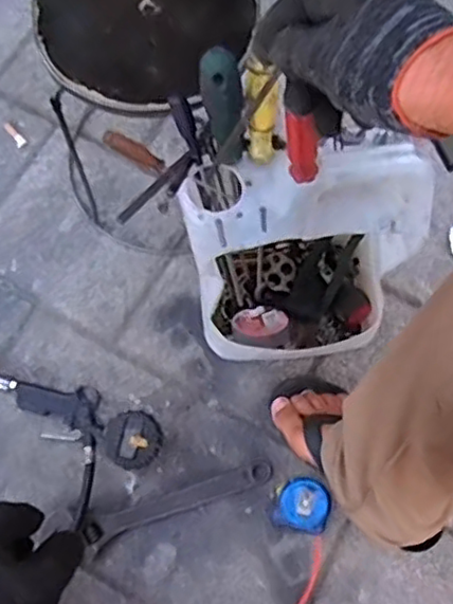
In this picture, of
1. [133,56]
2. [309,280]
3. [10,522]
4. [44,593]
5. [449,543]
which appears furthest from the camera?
[309,280]

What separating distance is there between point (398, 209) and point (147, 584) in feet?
1.73

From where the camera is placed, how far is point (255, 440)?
86.0 centimetres

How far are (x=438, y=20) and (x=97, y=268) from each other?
64.7 centimetres

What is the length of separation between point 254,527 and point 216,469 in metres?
0.09

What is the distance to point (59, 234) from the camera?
3.177 ft

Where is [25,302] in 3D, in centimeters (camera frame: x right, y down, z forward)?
(-26.8, 0.3, 93.9)

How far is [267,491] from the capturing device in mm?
835

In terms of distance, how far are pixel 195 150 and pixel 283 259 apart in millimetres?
313

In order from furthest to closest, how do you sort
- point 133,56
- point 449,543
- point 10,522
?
1. point 449,543
2. point 133,56
3. point 10,522

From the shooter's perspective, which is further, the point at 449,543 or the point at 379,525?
the point at 449,543

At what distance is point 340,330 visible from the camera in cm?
89.3

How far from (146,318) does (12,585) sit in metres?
0.57

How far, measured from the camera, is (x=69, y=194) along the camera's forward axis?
0.99 meters

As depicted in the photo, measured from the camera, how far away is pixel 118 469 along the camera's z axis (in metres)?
0.85

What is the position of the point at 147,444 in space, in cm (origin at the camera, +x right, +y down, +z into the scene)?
(-9.6, 17.7, 83.1)

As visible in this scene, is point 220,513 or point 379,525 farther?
point 220,513

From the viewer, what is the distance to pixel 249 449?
2.812 ft

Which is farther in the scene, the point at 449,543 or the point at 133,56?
the point at 449,543

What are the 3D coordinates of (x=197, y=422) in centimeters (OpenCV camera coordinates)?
(-3.7, 15.8, 87.7)

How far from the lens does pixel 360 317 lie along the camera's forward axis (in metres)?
0.89

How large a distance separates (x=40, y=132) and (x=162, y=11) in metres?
0.35

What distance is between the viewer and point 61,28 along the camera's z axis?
28.50 inches
